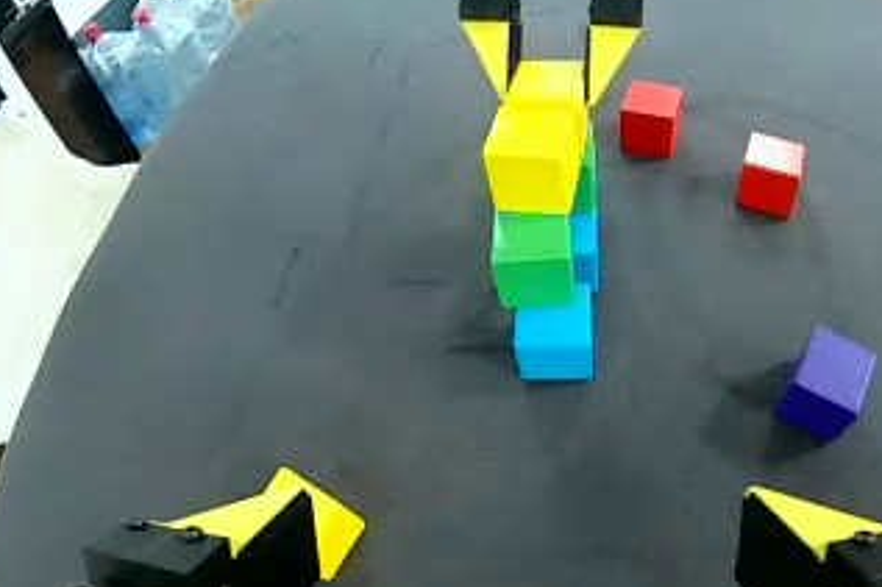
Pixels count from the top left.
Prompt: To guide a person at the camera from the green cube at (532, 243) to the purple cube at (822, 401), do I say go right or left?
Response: right

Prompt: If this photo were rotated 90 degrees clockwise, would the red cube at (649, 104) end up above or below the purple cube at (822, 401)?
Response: above

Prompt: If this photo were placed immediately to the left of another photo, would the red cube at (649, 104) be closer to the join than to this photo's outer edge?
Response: yes

